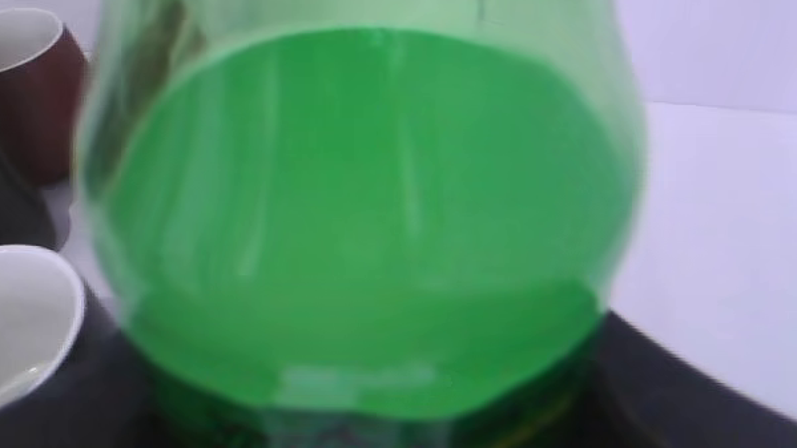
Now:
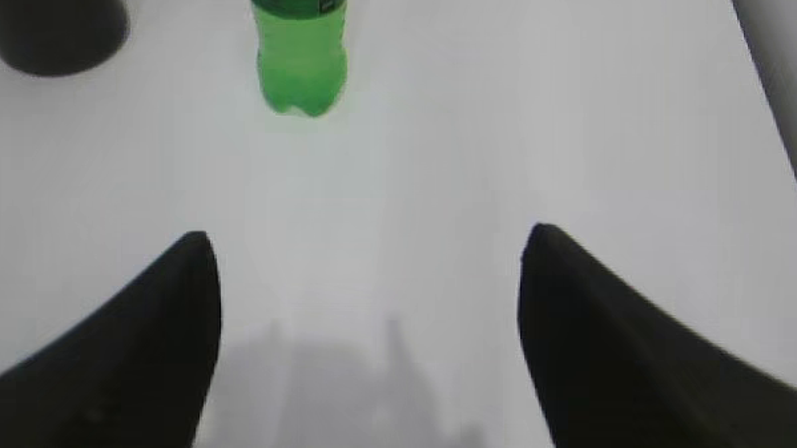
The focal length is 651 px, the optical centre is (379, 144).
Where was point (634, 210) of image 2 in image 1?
out of view
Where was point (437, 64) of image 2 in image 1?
out of view
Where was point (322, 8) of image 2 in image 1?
out of view
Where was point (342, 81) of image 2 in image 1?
out of view
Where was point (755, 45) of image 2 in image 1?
out of view
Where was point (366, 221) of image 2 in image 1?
out of view
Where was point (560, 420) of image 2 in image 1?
on the gripper
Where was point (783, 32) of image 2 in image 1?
out of view
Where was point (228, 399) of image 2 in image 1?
out of view
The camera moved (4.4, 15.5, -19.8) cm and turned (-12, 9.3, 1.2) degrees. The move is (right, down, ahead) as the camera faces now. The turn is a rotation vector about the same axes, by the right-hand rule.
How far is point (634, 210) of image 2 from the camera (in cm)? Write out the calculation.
Match in image 1: out of view, so can't triangulate
Depth by eye ≈ 40.4 cm
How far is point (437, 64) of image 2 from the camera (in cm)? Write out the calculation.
Match in image 1: out of view, so can't triangulate
Depth by eye ≈ 46.8 cm
